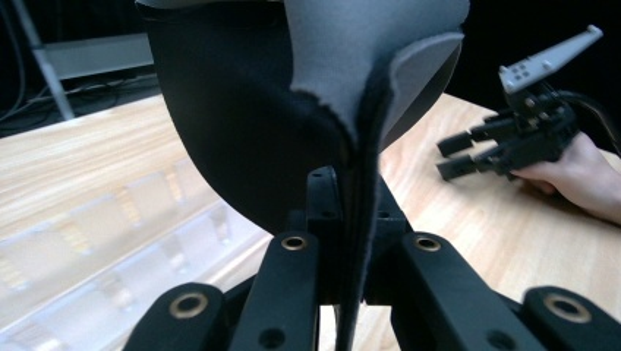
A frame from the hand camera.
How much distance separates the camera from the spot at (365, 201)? About 6.8 cm.
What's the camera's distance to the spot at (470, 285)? About 6.0 cm.
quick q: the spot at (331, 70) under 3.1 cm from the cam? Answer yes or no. no
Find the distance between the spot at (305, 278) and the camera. The camera is 6.2 cm from the spot at (305, 278).
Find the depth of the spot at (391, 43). Close to 6.5 cm.
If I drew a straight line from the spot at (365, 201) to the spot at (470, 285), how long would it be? Approximately 2.6 cm.
